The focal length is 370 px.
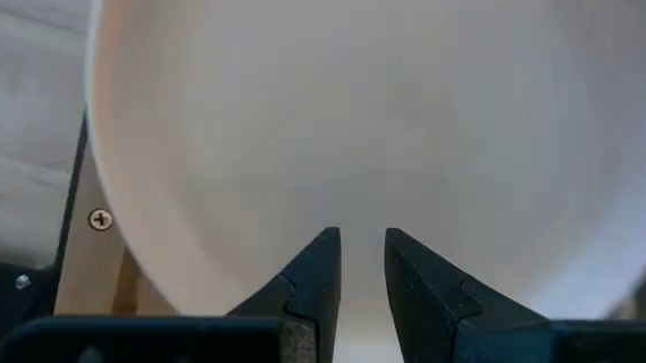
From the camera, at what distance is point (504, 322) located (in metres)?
0.057

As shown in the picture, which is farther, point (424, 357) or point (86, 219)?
point (86, 219)

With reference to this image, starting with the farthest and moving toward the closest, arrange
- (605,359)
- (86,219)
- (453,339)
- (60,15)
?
(60,15) > (86,219) > (453,339) > (605,359)

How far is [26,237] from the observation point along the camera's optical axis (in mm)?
299

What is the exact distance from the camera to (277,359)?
3.6 cm

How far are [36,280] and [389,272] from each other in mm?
304

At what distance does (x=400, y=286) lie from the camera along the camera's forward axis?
0.086m

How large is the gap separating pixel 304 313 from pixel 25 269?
0.317m

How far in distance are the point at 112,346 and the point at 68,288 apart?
0.430 ft

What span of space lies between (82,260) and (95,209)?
0.067 ft

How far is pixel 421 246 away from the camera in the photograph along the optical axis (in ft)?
0.298

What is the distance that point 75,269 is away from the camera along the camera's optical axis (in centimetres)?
13.9

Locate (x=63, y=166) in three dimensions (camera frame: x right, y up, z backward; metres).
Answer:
(-0.205, 0.012, -0.294)

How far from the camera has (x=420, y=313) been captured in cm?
7.5

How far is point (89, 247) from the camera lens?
0.138m

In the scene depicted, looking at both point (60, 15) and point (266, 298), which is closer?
point (266, 298)

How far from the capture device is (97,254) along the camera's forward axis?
0.457 feet

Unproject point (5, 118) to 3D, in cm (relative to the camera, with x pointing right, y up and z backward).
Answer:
(-24.4, 4.8, -28.7)

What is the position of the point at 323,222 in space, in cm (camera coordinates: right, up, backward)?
(0.0, -1.5, -13.7)

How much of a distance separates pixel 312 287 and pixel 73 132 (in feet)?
0.988

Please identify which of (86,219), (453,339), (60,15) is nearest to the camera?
(453,339)

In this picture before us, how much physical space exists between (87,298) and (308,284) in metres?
0.115

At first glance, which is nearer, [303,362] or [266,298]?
[303,362]
